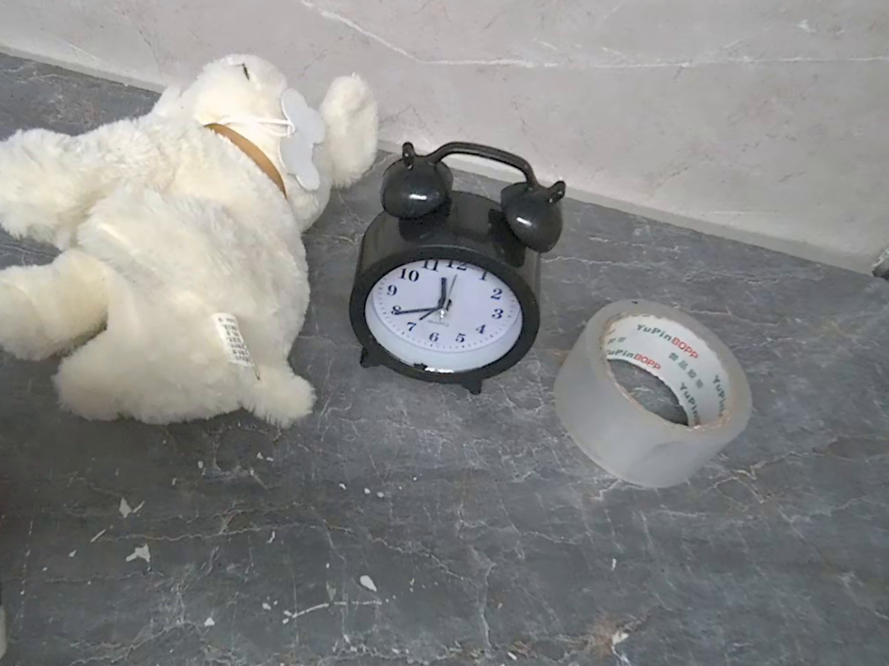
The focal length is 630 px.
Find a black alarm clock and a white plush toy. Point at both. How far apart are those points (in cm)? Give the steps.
Black alarm clock: at (445, 286), depth: about 31.6 cm
White plush toy: at (168, 264), depth: about 25.5 cm
Difference across the image: about 12.1 cm
Depth difference = 31.6 - 25.5 = 6.1 cm
Total distance = sqrt(difference across the image^2 + depth difference^2) = sqrt(12.1^2 + 6.1^2) = 13.6 cm
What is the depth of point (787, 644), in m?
0.325
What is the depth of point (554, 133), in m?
0.509
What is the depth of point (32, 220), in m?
0.260
